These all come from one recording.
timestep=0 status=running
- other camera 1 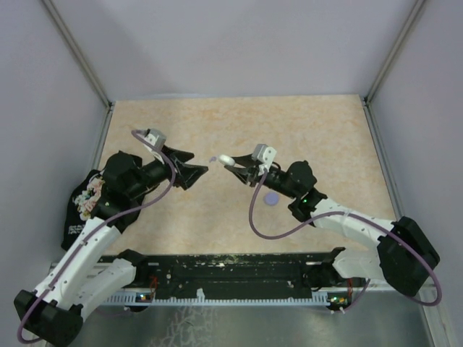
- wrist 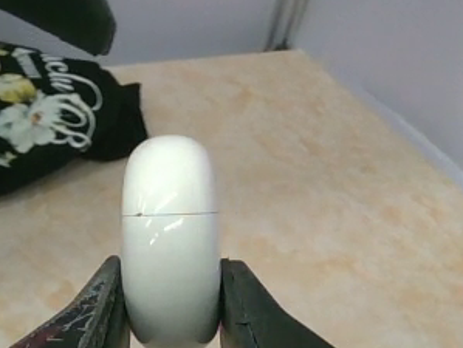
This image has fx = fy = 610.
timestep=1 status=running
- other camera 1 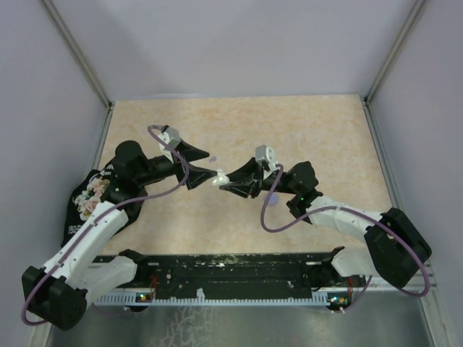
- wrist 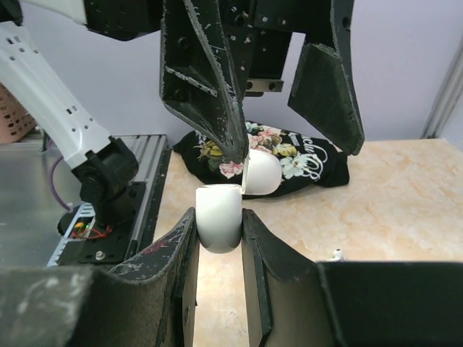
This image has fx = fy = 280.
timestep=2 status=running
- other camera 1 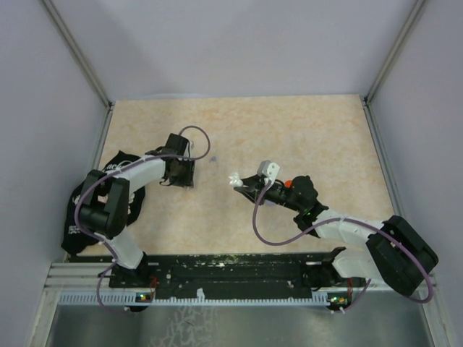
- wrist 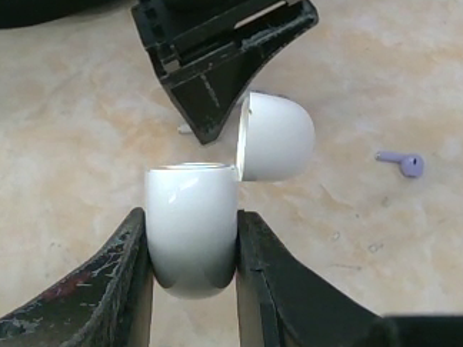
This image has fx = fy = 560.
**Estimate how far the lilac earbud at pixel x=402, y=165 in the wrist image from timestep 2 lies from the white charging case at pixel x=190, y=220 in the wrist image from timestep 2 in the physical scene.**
roughly 0.307 m

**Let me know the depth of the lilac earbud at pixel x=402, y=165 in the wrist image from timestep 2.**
Maybe 0.395 m.

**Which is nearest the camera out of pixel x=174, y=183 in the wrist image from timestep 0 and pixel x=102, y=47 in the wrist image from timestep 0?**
Pixel x=174, y=183 in the wrist image from timestep 0 sits closer.

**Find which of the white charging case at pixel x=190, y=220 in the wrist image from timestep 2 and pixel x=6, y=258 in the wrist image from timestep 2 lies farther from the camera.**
Pixel x=6, y=258 in the wrist image from timestep 2 is the more distant one.

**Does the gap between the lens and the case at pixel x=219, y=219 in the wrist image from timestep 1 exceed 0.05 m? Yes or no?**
Yes.

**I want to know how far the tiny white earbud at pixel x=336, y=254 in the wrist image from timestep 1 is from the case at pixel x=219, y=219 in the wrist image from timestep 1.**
I'd say 0.377 m.

